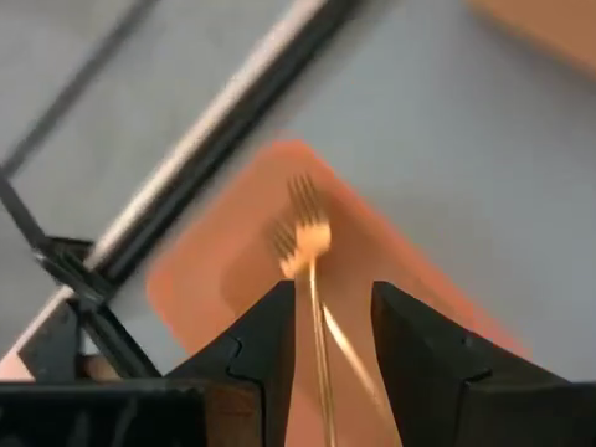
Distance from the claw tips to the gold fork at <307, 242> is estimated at 15cm.
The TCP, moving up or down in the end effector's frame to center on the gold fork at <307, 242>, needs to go 4cm down.
